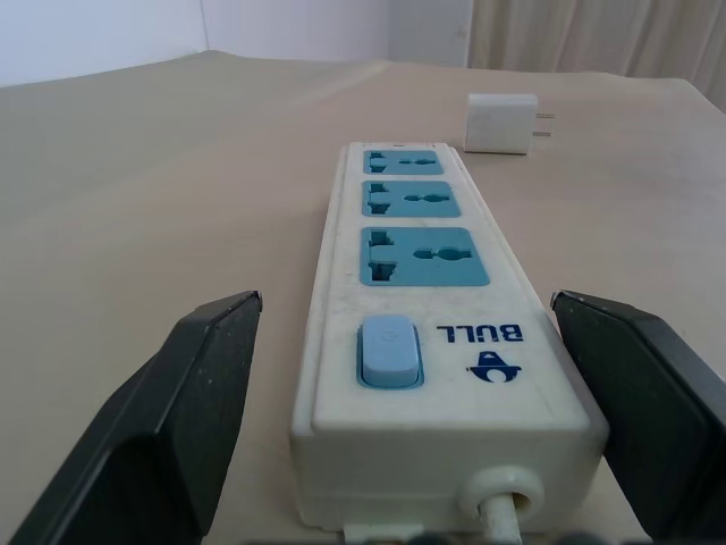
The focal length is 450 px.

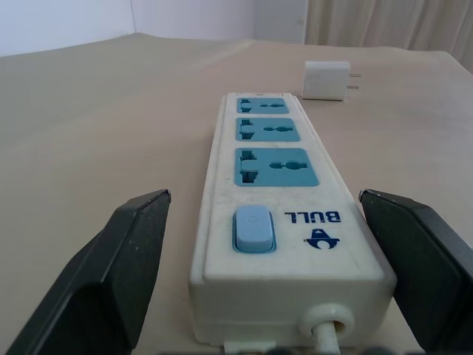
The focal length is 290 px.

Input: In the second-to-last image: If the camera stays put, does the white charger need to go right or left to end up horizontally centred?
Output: left
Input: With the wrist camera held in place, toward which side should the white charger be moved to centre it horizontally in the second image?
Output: left
